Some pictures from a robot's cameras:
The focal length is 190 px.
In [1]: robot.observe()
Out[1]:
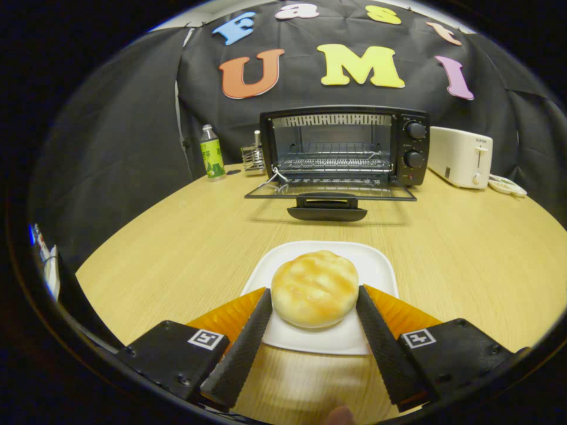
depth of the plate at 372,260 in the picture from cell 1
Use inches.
The camera's distance to the plate at 372,260 in the picture from cell 1 comes out to 7.3 in.
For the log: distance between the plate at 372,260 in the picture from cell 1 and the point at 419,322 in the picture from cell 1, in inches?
The point at 419,322 in the picture from cell 1 lies at a distance from the plate at 372,260 in the picture from cell 1 of about 4.7 in.
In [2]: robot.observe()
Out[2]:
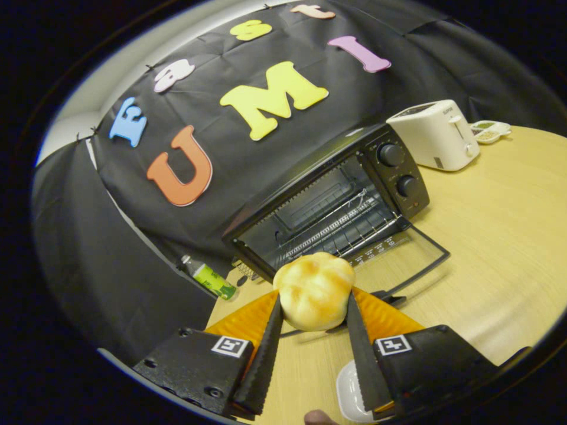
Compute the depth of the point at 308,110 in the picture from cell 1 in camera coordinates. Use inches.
The point at 308,110 in the picture from cell 1 lies at roughly 12.0 in from the camera.
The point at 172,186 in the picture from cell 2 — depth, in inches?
Relative to the camera, the point at 172,186 in the picture from cell 2 sits at a depth of 27.6 in.
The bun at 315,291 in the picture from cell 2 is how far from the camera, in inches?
The bun at 315,291 in the picture from cell 2 sits 4.6 in from the camera.
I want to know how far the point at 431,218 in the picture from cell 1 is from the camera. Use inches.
The camera's distance to the point at 431,218 in the picture from cell 1 comes out to 9.5 in.
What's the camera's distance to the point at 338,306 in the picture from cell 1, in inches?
The scene depth at the point at 338,306 in the picture from cell 1 is 4.3 in.
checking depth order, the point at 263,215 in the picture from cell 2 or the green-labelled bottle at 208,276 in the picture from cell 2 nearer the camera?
Looking at the point at 263,215 in the picture from cell 2 and the green-labelled bottle at 208,276 in the picture from cell 2, what sits nearer the lens is the point at 263,215 in the picture from cell 2.
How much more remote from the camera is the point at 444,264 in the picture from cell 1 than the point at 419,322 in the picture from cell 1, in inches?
The additional distance from the camera to the point at 444,264 in the picture from cell 1, beyond the point at 419,322 in the picture from cell 1, is 3.3 in.
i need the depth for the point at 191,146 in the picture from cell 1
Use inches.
The point at 191,146 in the picture from cell 1 lies at roughly 33.1 in from the camera.
